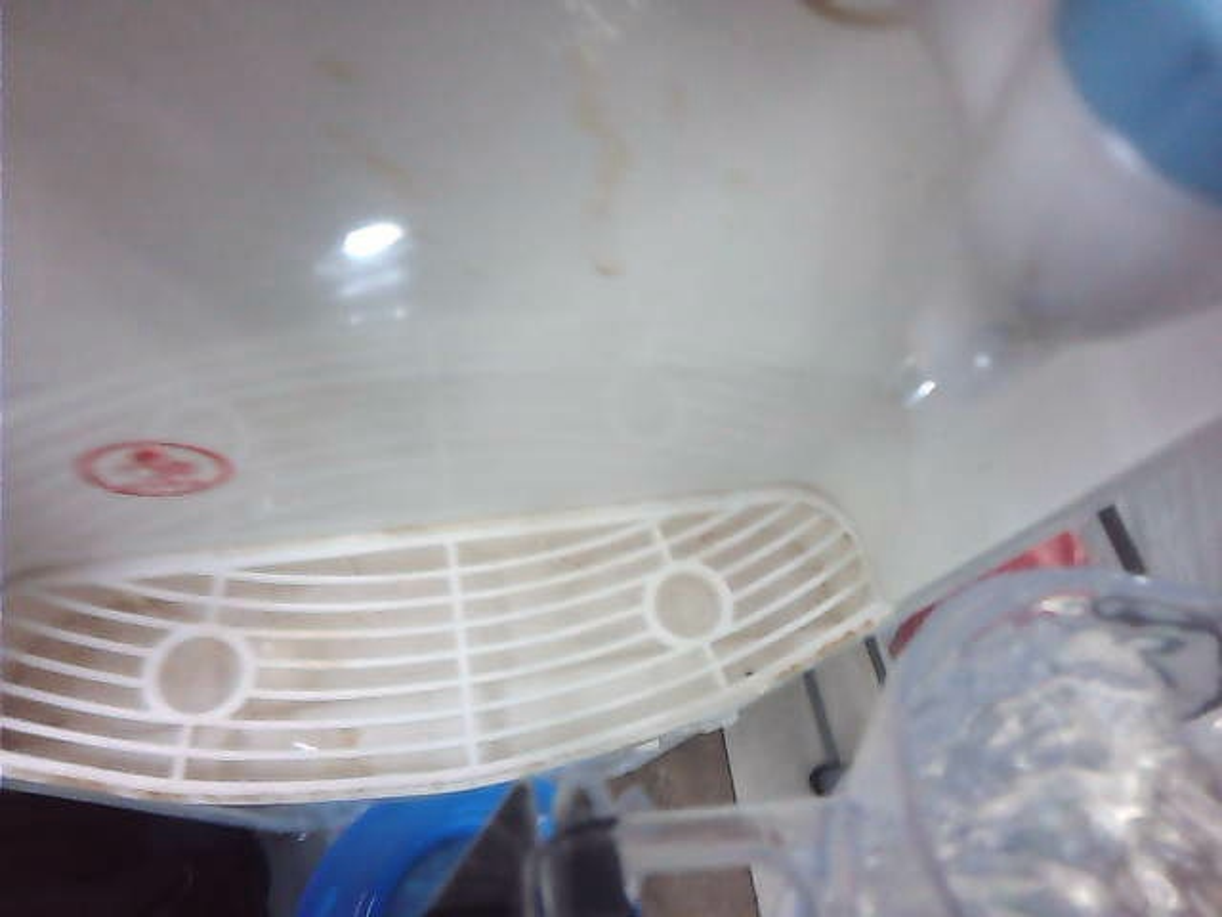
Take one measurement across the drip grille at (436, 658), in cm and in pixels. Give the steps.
Real span ≈ 6.4 cm
Endpoints: (422, 533), (451, 789)
Span in pixels = √((451 - 422)² + (789 - 533)²) = 258 px
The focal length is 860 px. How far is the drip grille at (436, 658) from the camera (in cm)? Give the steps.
Depth = focal length × real span / span in pixels = 860 × 6.4 / 258 = 21.3 cm
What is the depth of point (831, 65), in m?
0.106
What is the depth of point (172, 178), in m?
0.105
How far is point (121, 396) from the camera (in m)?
0.147
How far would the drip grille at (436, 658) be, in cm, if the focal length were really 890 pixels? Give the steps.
Depth = focal length × real span / span in pixels = 890 × 6.4 / 258 = 22.1 cm
